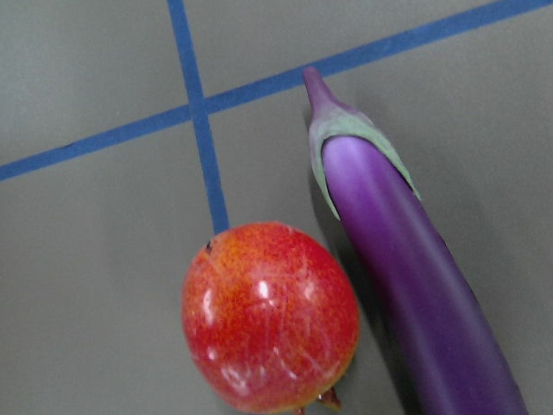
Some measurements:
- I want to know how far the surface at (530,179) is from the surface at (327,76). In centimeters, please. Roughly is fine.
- Approx. 11 cm.
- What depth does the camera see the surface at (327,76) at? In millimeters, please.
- Approx. 225 mm.
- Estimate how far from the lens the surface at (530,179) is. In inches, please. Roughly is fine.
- Approx. 8 in.
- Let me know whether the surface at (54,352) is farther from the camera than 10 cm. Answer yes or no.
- Yes.
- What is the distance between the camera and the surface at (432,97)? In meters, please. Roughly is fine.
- Approx. 0.21 m.
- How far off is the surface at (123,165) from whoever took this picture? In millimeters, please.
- Approx. 259 mm.
